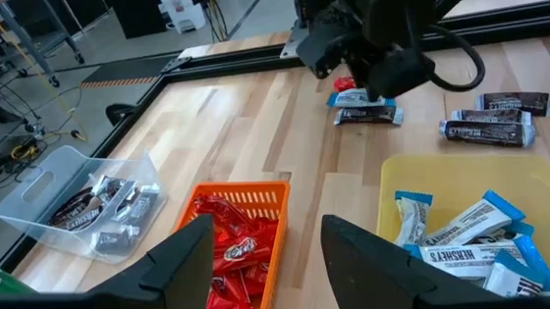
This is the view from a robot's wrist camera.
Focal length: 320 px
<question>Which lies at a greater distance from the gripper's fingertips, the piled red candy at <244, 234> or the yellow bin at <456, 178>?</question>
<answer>yellow bin</answer>
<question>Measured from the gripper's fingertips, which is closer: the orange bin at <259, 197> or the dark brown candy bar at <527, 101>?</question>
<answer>orange bin</answer>
